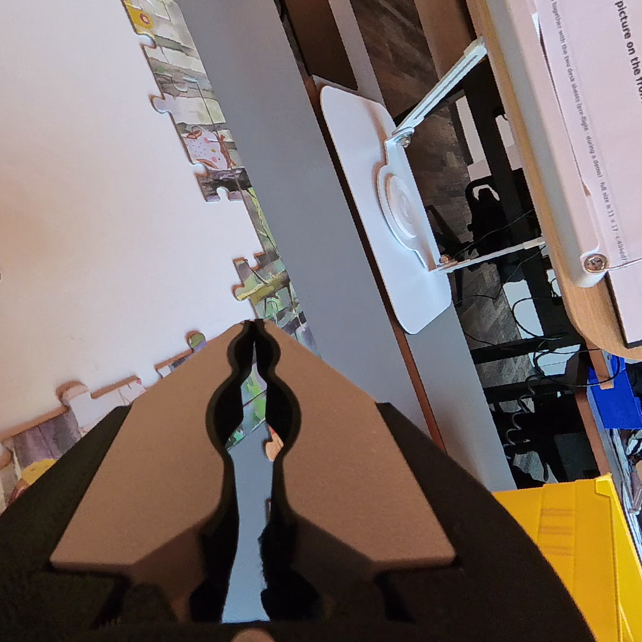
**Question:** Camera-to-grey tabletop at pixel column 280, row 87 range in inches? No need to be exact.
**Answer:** 13 inches from the camera.

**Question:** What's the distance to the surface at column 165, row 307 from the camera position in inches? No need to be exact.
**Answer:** Estimated at 7 inches.

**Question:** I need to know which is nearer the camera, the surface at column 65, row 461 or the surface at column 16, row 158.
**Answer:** Closer: the surface at column 65, row 461

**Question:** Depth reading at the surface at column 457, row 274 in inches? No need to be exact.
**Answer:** It's 107 inches away.

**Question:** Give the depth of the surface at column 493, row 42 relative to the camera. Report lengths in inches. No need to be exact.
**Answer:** The depth is 12 inches.

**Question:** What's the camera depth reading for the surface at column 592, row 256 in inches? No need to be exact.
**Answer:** Close to 11 inches.

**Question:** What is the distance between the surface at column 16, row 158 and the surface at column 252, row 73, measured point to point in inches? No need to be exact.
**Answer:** roughly 8 inches

